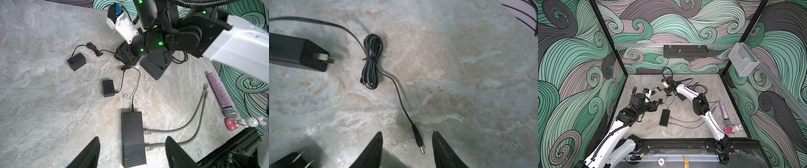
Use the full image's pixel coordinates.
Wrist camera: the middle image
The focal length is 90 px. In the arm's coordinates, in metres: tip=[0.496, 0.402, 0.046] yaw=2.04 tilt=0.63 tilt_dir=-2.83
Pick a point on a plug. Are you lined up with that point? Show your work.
Plug: at (419, 139)
Spot straight below the gripper: (403, 127)
Offset right in the image ≈ 0.020 m
Offset up in the image ≈ -0.015 m
Image right, in the arm's axes = (cos(yaw), sin(yaw)) = (cos(2.04), sin(2.04)) = (-0.452, 0.892)
Image up, in the arm's axes = (-sin(yaw), cos(yaw)) = (-0.892, -0.452)
Move = offset right × image right + offset up × image up = 0.020 × (-0.452, 0.892) + (-0.015) × (-0.892, -0.452) = (0.004, 0.025) m
Goal = tip + move = (0.496, 0.402) + (0.004, 0.025) = (0.500, 0.427) m
Distance to move = √(0.004² + 0.025²) = 0.025 m
Lined up (within 0.02 m)? 0.025 ≥ 0.02, so no
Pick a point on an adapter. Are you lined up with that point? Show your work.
Adapter: at (296, 52)
Spot straight below the gripper: (403, 127)
Offset right in the image ≈ -0.110 m
Offset up in the image ≈ 0.078 m
Image right, in the arm's axes = (cos(yaw), sin(yaw)) = (cos(2.04), sin(2.04)) = (-0.452, 0.892)
Image up, in the arm's axes = (-sin(yaw), cos(yaw)) = (-0.892, -0.452)
Move = offset right × image right + offset up × image up = -0.110 × (-0.452, 0.892) + 0.078 × (-0.892, -0.452) = (-0.020, -0.133) m
Goal = tip + move = (0.496, 0.402) + (-0.020, -0.133) = (0.476, 0.269) m
Distance to move = √((-0.020)² + (-0.133)²) = 0.134 m
Lined up (within 0.02 m)? 0.134 ≥ 0.02, so no
